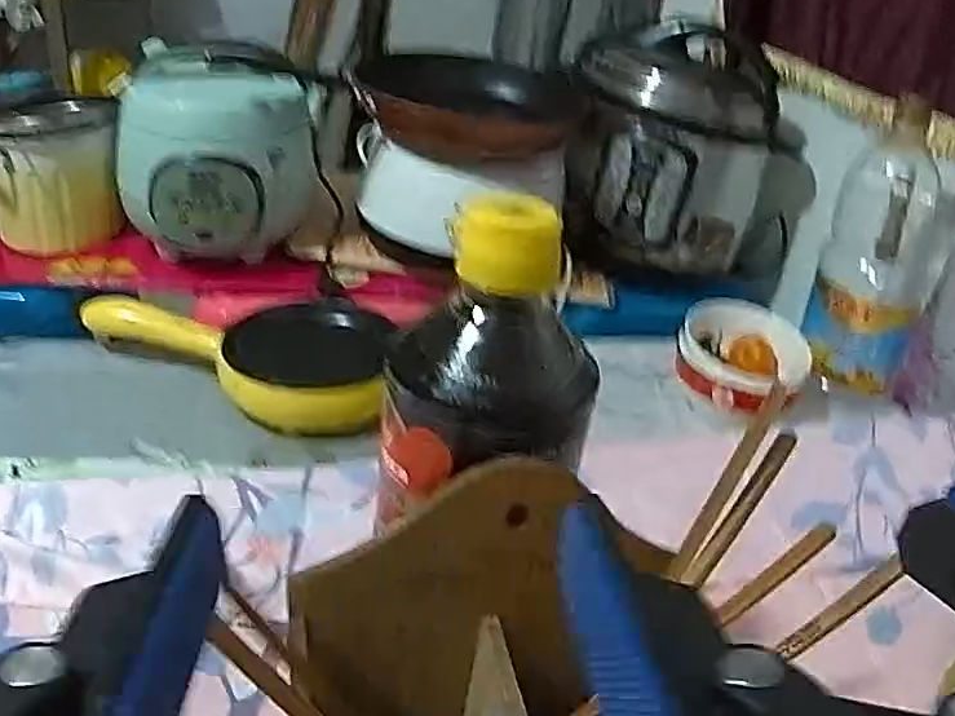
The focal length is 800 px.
Question: If I poke the rice cooker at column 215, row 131 on its right side, will it slide toward the centre of the photo?
A) yes
B) no
Answer: B

Question: Should someone behind the camera, looking the same way, grab the rice cooker with their right or left hand to avoid reaching across their body?
A) right
B) left
Answer: B

